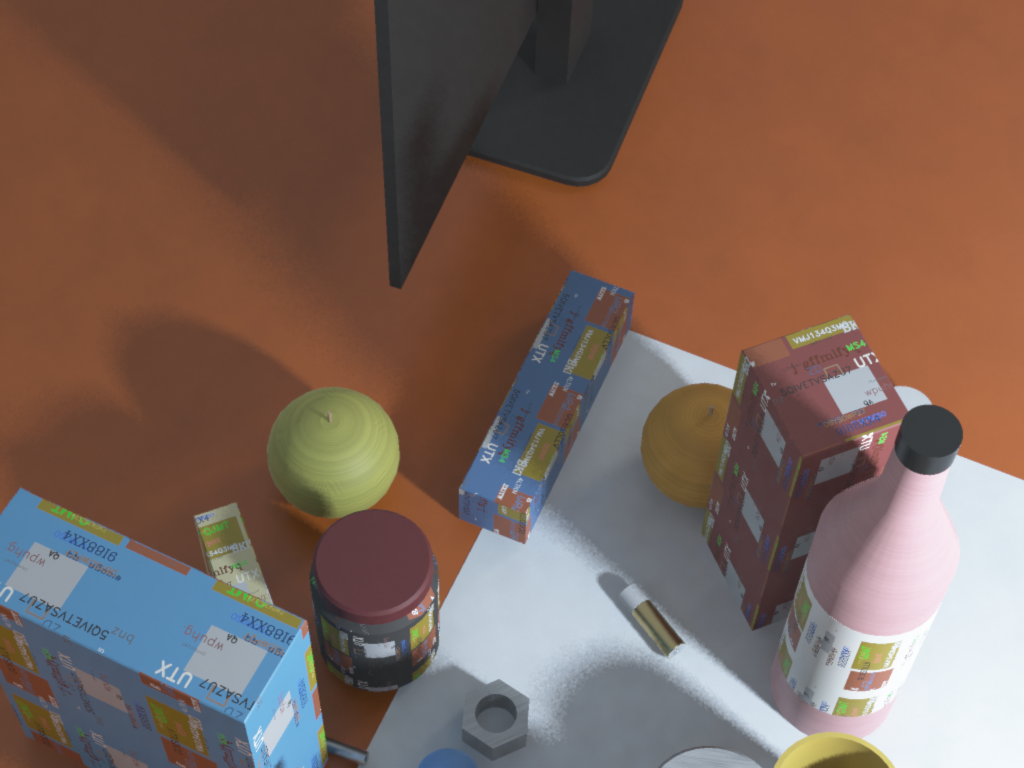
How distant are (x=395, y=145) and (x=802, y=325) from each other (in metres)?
0.347

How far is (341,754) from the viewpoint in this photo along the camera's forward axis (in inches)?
45.53

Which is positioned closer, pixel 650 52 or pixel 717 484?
pixel 717 484

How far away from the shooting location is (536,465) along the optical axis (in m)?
1.226

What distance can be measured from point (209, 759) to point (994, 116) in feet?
2.524

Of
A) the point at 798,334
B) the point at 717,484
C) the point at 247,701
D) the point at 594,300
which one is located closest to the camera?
the point at 247,701

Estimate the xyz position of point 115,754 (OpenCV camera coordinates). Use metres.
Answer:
(-0.225, 0.210, 1.108)

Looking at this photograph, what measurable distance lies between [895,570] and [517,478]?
0.961 ft

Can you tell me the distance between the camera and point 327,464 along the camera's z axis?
119.1 cm

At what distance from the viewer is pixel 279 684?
0.986 m

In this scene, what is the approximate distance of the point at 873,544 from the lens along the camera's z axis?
100.1cm

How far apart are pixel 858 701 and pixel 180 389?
19.27 inches

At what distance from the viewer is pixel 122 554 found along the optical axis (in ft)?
3.294

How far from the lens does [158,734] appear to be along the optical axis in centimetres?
103.8

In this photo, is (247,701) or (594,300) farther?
(594,300)

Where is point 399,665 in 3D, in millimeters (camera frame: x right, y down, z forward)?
(-67, 167, 1155)

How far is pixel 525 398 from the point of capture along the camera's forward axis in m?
1.252
